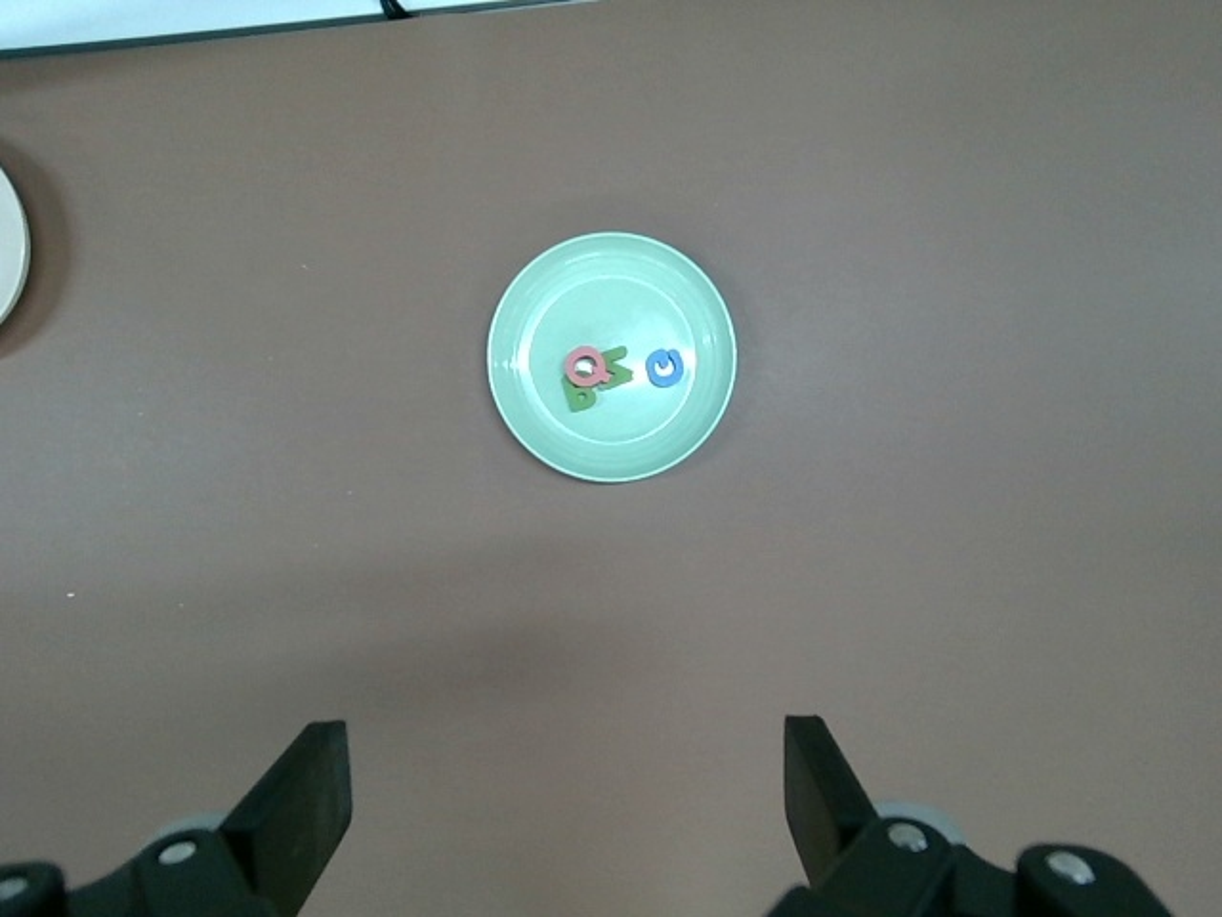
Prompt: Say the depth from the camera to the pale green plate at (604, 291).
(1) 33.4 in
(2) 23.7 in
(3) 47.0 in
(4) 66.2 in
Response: (2)

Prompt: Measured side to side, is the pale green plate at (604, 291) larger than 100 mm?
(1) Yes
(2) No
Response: (1)

